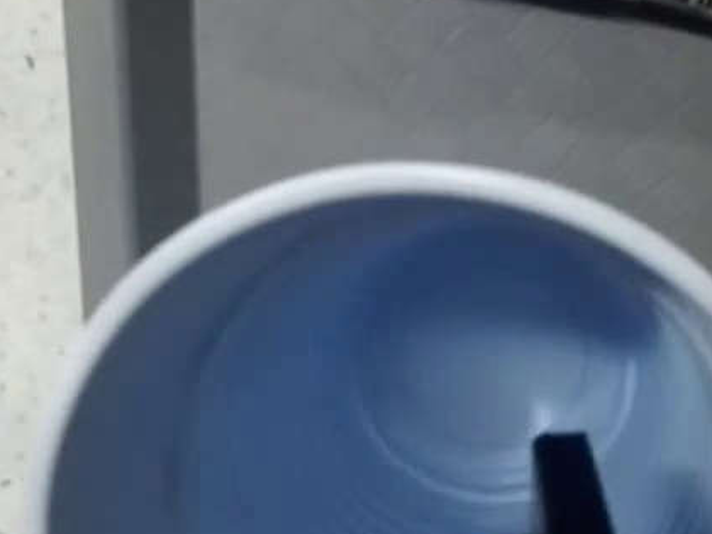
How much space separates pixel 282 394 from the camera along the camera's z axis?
0.202 meters

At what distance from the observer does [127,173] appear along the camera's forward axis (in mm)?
242

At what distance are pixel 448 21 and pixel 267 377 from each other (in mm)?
84

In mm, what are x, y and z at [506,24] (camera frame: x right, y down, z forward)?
(29, -45, 239)

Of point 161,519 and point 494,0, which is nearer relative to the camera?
point 161,519

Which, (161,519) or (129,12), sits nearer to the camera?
(161,519)

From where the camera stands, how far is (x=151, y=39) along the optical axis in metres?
0.240

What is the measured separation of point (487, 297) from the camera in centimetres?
22.9

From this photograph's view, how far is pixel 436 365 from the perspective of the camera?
231 mm

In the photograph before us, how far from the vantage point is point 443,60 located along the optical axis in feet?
0.791

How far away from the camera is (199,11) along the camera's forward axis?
0.246m

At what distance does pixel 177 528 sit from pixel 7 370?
10.0cm

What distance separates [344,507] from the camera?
211 millimetres

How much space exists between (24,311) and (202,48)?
0.212 feet

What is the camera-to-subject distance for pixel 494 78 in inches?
9.46

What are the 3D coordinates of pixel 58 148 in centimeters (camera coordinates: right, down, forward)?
(-5.8, -2.3, 25.3)

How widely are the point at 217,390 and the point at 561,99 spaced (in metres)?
0.096

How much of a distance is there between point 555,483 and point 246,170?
11.9 centimetres

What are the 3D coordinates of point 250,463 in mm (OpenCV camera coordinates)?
(-16, 30, 192)
